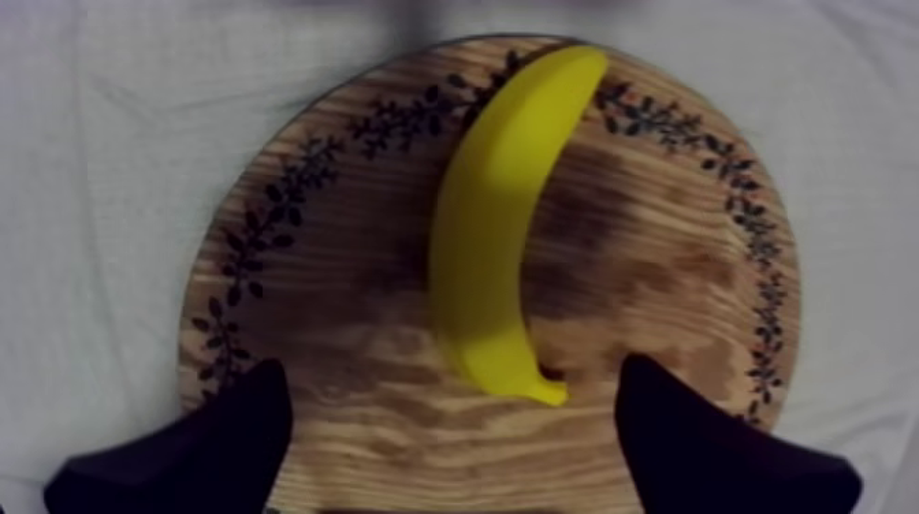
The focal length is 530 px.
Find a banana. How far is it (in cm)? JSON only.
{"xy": [499, 219], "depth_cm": 17.5}
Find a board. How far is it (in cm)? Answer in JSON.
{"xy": [308, 260], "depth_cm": 19.7}
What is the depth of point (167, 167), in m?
0.183
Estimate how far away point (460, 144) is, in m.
0.196
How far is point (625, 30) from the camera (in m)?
0.202
